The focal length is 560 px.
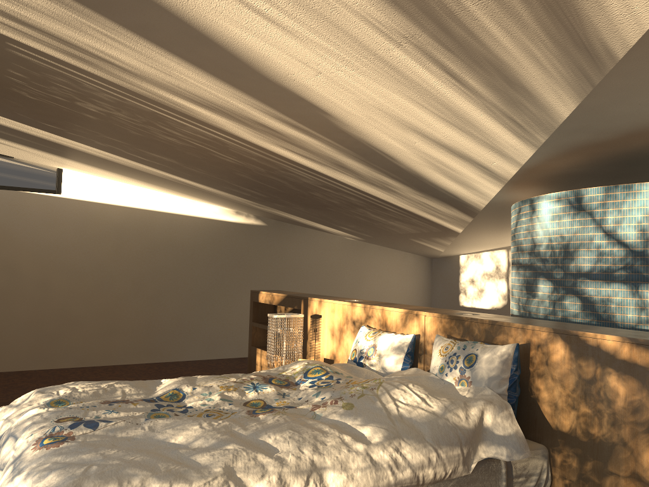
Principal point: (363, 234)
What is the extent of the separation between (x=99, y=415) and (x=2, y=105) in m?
3.11

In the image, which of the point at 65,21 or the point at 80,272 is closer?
the point at 65,21

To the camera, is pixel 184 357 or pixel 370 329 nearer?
pixel 370 329

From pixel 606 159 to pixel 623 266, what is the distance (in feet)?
2.70

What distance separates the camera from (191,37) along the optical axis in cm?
261

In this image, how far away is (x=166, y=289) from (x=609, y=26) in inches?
244

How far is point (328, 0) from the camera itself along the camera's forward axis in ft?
6.94

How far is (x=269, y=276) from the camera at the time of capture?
773 cm

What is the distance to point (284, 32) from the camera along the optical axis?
241 centimetres

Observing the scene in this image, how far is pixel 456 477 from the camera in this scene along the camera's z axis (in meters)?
2.16

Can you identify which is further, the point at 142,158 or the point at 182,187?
the point at 182,187

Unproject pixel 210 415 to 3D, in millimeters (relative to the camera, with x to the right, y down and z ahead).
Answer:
(-648, 761, 2370)

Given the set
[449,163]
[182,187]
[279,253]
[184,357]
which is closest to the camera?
[449,163]

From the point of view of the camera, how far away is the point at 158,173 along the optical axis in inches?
231

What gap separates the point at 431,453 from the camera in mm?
2086

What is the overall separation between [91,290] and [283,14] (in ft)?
17.7

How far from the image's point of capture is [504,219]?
5.70 meters

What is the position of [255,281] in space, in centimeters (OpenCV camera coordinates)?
(-148, 63, 761)

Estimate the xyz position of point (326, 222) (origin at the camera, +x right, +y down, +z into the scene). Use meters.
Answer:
(-0.48, -0.16, 7.33)

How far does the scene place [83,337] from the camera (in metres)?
6.49

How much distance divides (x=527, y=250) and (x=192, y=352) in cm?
489

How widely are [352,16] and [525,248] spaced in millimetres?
2231

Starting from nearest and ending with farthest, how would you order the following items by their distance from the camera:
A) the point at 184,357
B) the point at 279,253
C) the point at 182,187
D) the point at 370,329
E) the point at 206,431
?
the point at 206,431
the point at 370,329
the point at 182,187
the point at 184,357
the point at 279,253
